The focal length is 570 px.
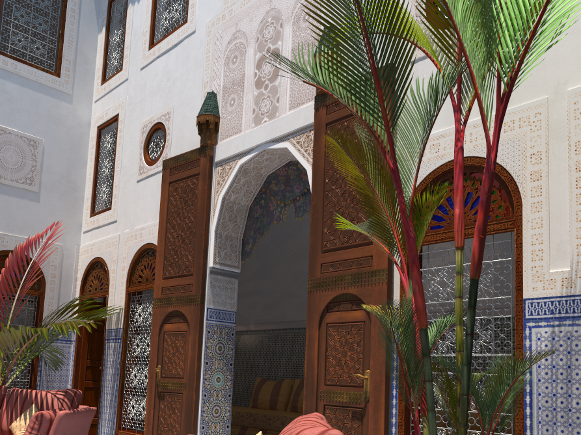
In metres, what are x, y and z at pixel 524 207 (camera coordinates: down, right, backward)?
(-0.04, 1.03, -2.56)

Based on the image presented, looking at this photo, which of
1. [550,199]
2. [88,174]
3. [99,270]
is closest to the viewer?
[550,199]

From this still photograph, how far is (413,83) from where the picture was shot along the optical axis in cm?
320

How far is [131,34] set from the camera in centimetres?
595

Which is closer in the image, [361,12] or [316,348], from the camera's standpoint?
[361,12]

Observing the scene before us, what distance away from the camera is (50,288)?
5611 mm

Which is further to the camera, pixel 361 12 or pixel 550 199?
pixel 550 199

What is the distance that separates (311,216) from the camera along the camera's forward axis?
343 cm

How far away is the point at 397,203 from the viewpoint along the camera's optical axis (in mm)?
2240

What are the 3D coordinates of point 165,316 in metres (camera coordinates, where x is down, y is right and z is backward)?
(0.75, -0.96, -4.31)

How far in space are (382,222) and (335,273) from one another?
990 millimetres

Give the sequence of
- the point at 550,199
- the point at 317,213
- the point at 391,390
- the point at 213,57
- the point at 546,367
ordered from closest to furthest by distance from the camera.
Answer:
1. the point at 546,367
2. the point at 550,199
3. the point at 391,390
4. the point at 317,213
5. the point at 213,57

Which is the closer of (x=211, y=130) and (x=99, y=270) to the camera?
(x=211, y=130)

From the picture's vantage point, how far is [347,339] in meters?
3.03

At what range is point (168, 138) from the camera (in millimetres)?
5009

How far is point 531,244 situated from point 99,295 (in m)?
4.13

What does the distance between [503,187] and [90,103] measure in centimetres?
491

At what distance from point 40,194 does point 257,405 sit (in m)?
3.25

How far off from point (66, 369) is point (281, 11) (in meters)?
3.87

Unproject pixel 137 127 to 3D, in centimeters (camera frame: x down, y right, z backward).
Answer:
(-81, -141, -548)

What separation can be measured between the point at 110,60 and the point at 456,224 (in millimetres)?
5157

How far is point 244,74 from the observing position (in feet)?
14.3

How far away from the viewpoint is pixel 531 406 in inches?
90.4
